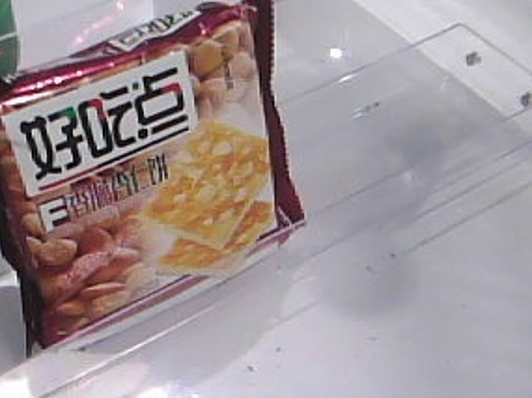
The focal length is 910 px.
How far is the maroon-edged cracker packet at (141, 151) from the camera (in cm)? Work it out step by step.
Physical span ≈ 11.7 cm
Edge pixels: (102, 41), (190, 290)
Span in the image = √((190 - 102)² + (290 - 41)²) = 264 px
Distance = focal length · physical span / span in the image = 910 · 11.7 / 264 = 40.3 cm
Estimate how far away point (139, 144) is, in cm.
36.8
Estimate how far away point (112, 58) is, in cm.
35.5
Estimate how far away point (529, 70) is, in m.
0.56
